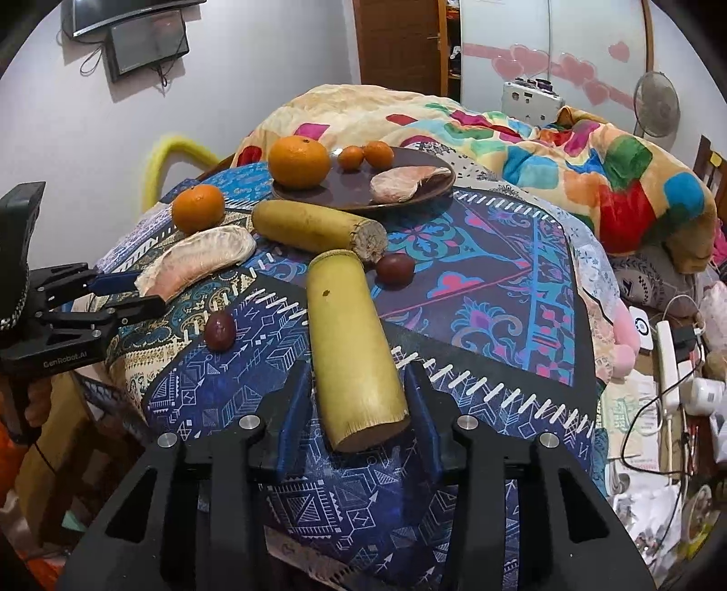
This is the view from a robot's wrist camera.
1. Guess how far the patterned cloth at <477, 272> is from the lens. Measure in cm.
18.5 cm.
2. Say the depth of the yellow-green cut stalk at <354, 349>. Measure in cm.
11.5 cm.
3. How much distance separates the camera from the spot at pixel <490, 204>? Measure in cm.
24.9 cm.
